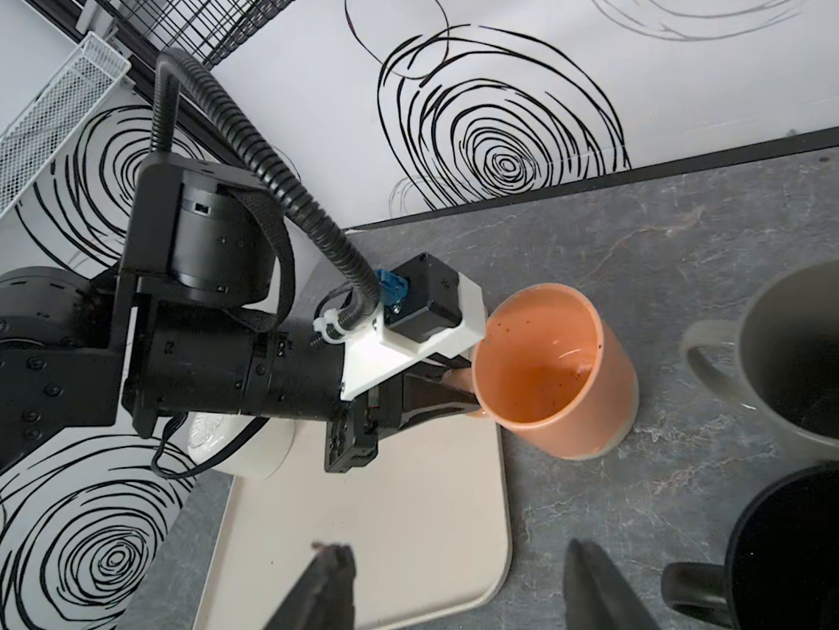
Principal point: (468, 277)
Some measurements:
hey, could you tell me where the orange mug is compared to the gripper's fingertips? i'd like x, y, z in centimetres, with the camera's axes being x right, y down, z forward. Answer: (7.1, -1.2, 26.1)
